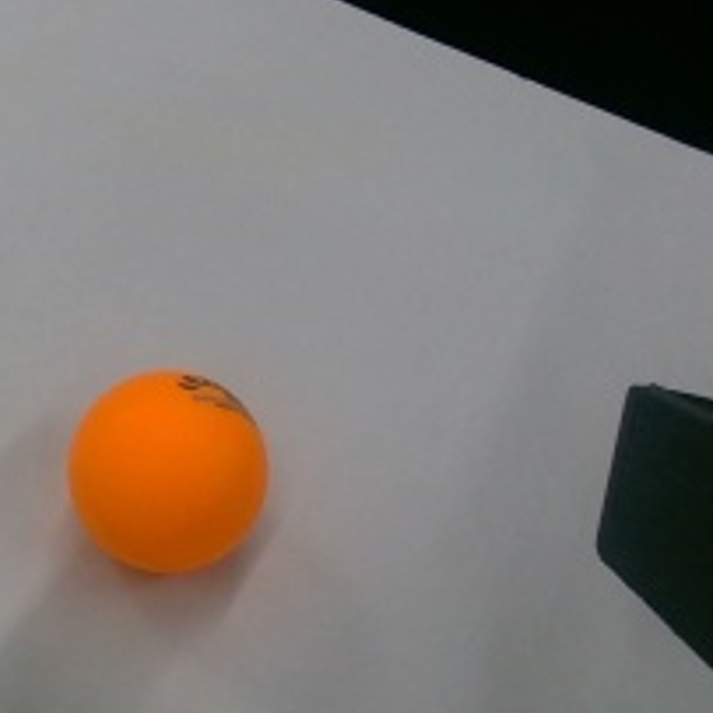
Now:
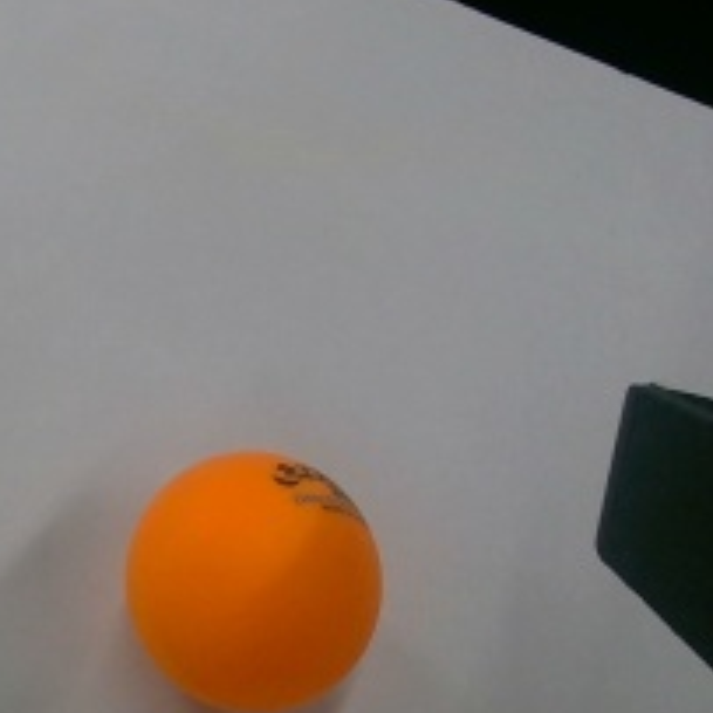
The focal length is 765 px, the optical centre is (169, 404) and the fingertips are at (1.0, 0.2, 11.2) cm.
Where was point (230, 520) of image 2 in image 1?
[145, 417]
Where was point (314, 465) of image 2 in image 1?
[214, 380]
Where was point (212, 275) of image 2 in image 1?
[154, 254]
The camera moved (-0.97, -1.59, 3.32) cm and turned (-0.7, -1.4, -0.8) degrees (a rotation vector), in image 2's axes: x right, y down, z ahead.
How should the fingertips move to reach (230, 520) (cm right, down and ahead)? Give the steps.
In image 1: (145, 417)
Lens distortion: small
Corrected for the turn = (145, 417) rotated by (0.7, 1.4, 0.8) degrees = (164, 407)
Parallax in y = 407 - 520 = -113 px
Pixels from centre = 407 - 404 = 3 px
Depth = (focal length · move down - pixels from centre · move ahead) / parallax = (765 · (-1.59) - 3 · 3.32) / (-113) = (-1216.35 - 9.96) / (-113) = -1226.31 / (-113) = 10.9 cm
Right of the camera = (x - centre x) · depth / focal length = (230 - 169) · 10.9 / 765 = 0.9 cm
Down from the camera = (y - centre y) · depth / focal length = (520 - 404) · 10.9 / 765 = 1.7 cm
Offset = (right, down, depth) - fingertips = (0.9, 1.7, 10.9) - (1.0, 0.2, 11.2) = (-0.1, 1.5, -0.3) cm
Between the fingers? maybe
